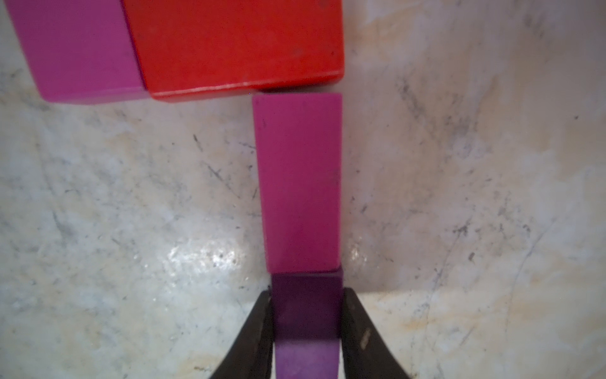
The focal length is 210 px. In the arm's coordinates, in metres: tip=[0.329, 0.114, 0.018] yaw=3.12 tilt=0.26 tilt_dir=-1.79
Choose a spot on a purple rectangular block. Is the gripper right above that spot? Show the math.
Purple rectangular block: at (306, 315)
Where the gripper would land: (305, 308)
Offset right in the image ~ 0.000 m
Offset up in the image ~ 0.002 m
Image right, in the arm's axes = (cos(yaw), sin(yaw)) = (cos(3.12), sin(3.12)) = (-1.000, 0.022)
Image up, in the arm's axes = (-sin(yaw), cos(yaw)) = (-0.022, -1.000)
Move = offset right * image right + offset up * image up = 0.000 * (-1.000, 0.022) + 0.002 * (-0.022, -1.000) = (0.000, -0.002) m
Target = tip + move = (0.329, 0.114) + (0.000, -0.002) = (0.329, 0.112) m
Distance to move = sqrt(0.000**2 + (-0.002)**2) = 0.002 m
Lined up (within 0.02 m)? 0.002 < 0.02, so yes
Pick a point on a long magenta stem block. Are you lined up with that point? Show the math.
Long magenta stem block: at (298, 183)
Where the gripper would land: (305, 308)
Offset right in the image ~ -0.003 m
Offset up in the image ~ 0.054 m
Image right, in the arm's axes = (cos(yaw), sin(yaw)) = (cos(3.12), sin(3.12)) = (-1.000, 0.022)
Image up, in the arm's axes = (-sin(yaw), cos(yaw)) = (-0.022, -1.000)
Move = offset right * image right + offset up * image up = -0.003 * (-1.000, 0.022) + 0.054 * (-0.022, -1.000) = (0.002, -0.054) m
Target = tip + move = (0.329, 0.114) + (0.002, -0.054) = (0.331, 0.060) m
Distance to move = sqrt(0.002**2 + (-0.054)**2) = 0.054 m
Lined up (within 0.02 m)? 0.054 >= 0.02, so no
